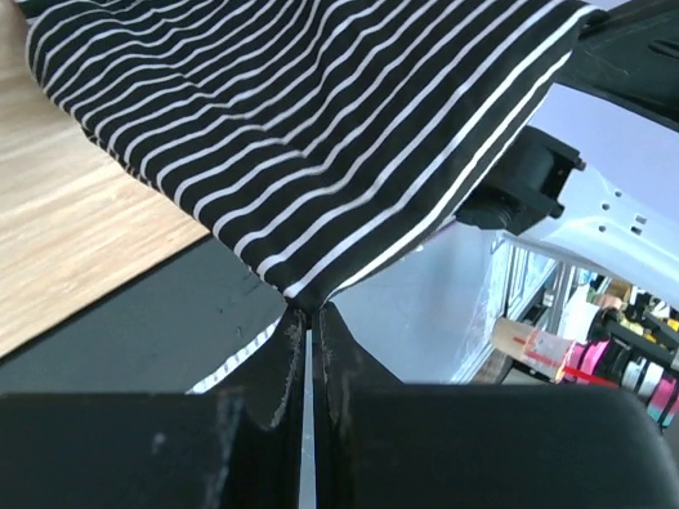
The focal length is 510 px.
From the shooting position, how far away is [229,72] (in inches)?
7.57

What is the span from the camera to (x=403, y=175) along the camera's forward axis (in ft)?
0.514

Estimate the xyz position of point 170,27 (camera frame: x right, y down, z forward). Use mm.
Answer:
(-72, -96, 210)

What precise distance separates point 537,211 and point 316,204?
11.96 inches

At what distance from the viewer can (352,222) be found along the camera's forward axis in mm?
149

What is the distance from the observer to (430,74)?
0.168 m

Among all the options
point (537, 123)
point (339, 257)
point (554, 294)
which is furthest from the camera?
point (554, 294)

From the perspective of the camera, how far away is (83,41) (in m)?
0.200

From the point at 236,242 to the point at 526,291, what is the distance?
1021mm

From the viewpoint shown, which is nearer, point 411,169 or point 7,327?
point 411,169

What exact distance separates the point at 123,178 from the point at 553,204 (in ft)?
1.045

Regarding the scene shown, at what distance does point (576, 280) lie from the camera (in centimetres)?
126.2

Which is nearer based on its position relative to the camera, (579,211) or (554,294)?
(579,211)

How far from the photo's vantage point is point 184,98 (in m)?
0.185

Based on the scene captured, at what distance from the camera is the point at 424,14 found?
0.179 m

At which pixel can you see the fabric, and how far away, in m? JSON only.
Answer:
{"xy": [296, 99], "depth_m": 0.180}

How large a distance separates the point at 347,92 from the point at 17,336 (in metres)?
0.219

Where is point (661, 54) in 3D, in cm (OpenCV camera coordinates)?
(11.8, -7.3, 18.6)
